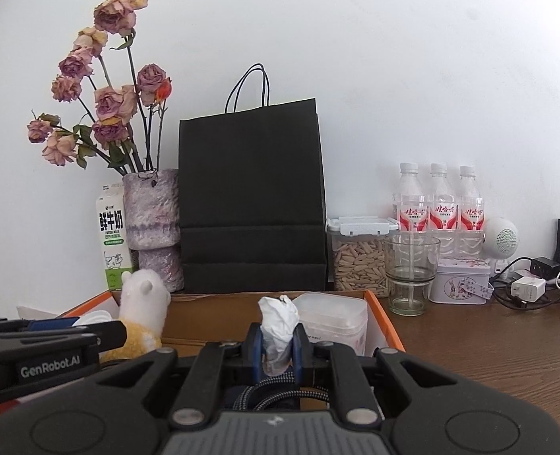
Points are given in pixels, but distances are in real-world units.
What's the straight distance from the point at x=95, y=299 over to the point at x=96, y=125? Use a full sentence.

The direct distance between the point at x=95, y=299 and the point at x=96, y=125 works out to 29.2cm.

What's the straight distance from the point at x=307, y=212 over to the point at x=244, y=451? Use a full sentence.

The direct distance between the point at x=307, y=212 and the point at x=244, y=451 works out to 41.9cm.

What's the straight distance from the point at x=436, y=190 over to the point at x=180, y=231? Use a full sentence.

The direct distance between the point at x=436, y=190 and the point at x=180, y=231 works out to 46.5cm.

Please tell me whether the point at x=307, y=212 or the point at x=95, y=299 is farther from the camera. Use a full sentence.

Seen from the camera, of the point at x=307, y=212 and the point at x=95, y=299 the further one is the point at x=307, y=212.

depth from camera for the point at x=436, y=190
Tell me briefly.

Measured from the camera, the point at x=436, y=190 is 47.7cm away.

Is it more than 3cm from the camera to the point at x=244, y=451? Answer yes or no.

Yes.

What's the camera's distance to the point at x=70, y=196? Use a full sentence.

Along the camera's viewing axis, the point at x=70, y=196 is 68.7cm out.

